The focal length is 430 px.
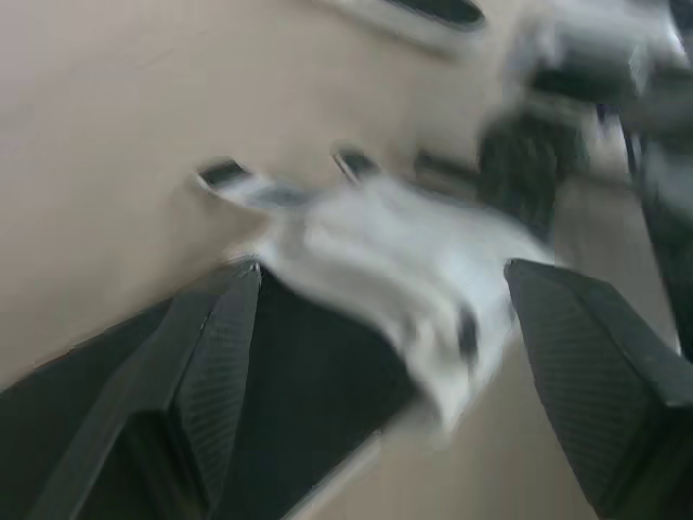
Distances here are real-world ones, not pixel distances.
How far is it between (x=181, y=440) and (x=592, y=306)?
6.7 cm

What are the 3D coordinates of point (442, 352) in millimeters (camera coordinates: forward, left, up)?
(122, -26, -27)

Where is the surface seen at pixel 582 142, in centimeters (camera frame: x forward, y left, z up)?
(22.1, -12.0, 5.9)

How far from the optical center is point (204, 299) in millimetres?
76

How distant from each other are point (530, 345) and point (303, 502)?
7.1cm

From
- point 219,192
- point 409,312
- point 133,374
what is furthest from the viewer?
point 219,192

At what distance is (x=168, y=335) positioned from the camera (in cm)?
6.7

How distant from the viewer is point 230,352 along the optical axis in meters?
0.079

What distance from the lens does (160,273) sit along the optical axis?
0.195 m

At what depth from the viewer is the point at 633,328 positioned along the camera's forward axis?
0.066m

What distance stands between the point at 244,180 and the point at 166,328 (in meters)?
0.169

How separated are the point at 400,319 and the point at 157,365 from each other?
76mm

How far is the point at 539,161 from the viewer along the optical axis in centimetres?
21.7

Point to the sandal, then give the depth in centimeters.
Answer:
(389, 271), 13.2 centimeters

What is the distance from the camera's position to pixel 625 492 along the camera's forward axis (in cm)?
6.3

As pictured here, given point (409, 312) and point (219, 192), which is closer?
point (409, 312)

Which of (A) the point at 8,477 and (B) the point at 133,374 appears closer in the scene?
(B) the point at 133,374

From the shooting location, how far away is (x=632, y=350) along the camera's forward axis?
0.062 metres
